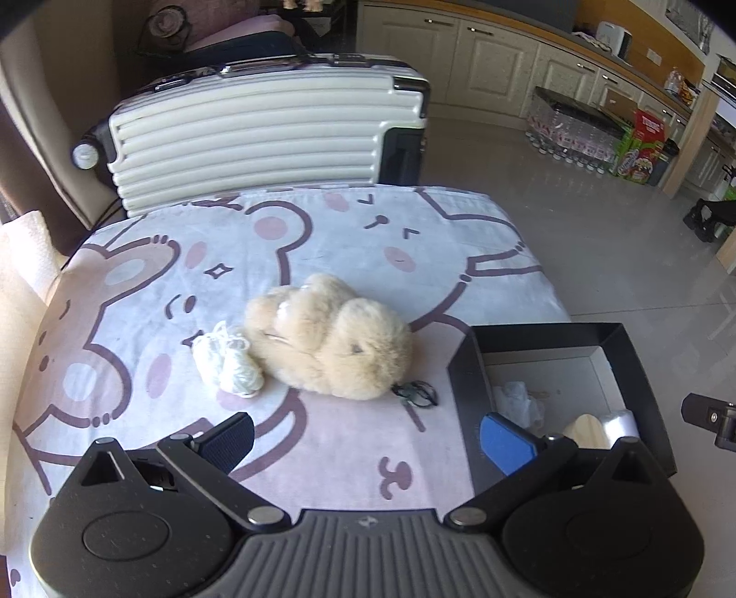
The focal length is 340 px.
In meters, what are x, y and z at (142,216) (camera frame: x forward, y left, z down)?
(0.436, 0.356, -0.191)

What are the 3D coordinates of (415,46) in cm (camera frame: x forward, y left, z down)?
(88.6, -17.0, -103.0)

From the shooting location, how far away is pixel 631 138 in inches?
37.10

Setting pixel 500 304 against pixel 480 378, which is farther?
pixel 500 304

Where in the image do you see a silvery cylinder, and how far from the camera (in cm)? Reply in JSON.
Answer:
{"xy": [619, 421], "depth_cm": 26.6}

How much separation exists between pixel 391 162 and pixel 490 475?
0.446 metres

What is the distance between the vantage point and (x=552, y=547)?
0.154 feet

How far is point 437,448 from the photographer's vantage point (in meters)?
0.283

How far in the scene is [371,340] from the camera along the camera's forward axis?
0.854 ft

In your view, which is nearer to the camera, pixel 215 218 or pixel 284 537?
pixel 284 537

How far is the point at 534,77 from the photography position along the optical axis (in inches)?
38.36

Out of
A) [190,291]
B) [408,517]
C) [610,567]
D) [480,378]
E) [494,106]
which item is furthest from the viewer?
[494,106]

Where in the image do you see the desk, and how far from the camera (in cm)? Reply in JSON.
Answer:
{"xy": [350, 460], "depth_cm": 27.4}

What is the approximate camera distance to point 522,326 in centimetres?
28.2

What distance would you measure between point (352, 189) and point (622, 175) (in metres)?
1.433

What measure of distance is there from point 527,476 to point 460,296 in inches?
12.90

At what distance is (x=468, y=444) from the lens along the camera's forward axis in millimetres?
273

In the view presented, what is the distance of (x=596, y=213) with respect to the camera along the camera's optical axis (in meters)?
0.885

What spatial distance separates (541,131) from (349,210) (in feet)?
3.638
